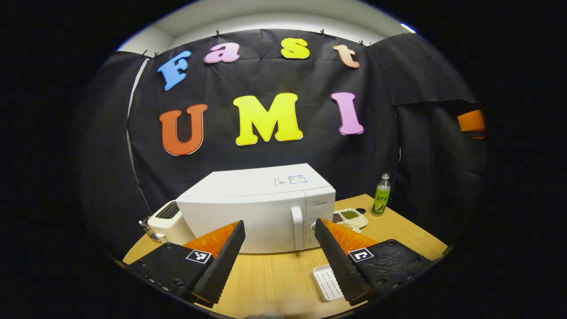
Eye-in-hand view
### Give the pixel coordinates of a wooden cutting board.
I can't see the wooden cutting board here.

